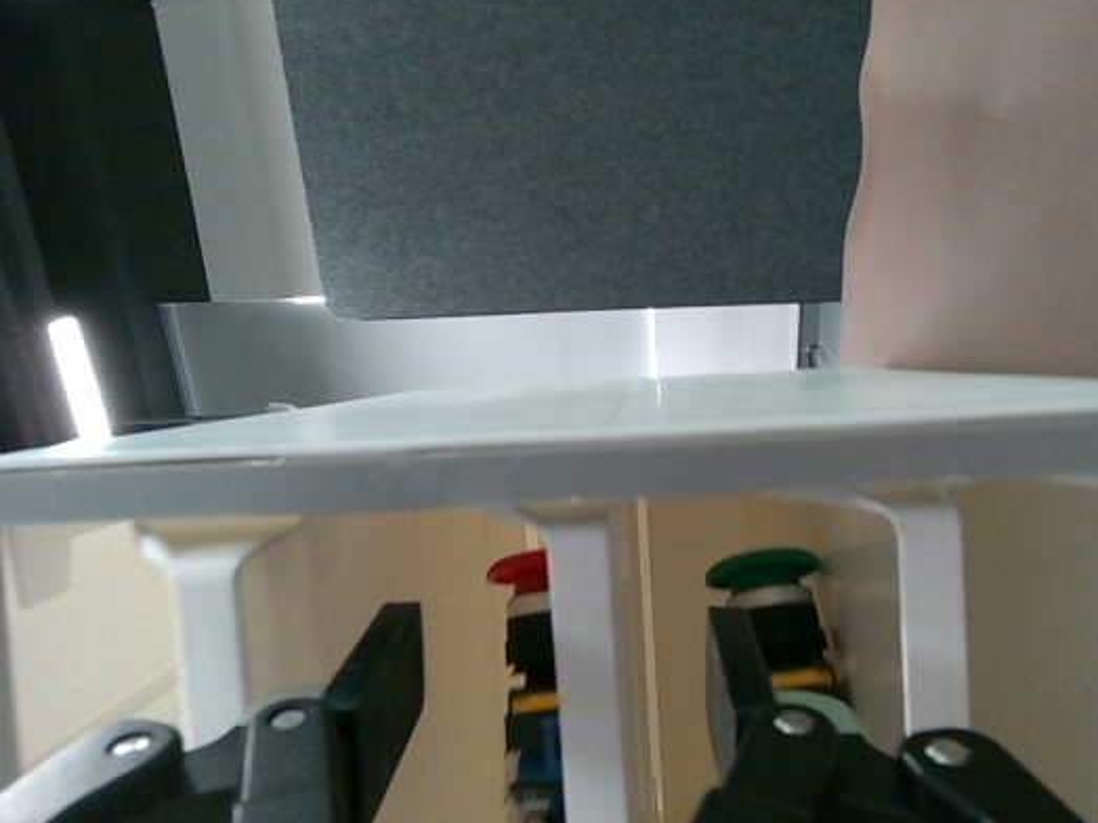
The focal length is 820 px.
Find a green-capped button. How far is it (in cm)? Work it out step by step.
Location: (761, 567)
Opposite edges: (705, 578), (817, 561)
Size in the image = sqrt((817 - 705)^2 + (578 - 561)^2) = 113 px
Real size: about 3.7 cm
Distance from the camera = focal length * real size / size in the image = 820 * 3.7 / 113 = 26.8 cm
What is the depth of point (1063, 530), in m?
0.22
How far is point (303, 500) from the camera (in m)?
0.15
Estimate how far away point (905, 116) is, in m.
0.43
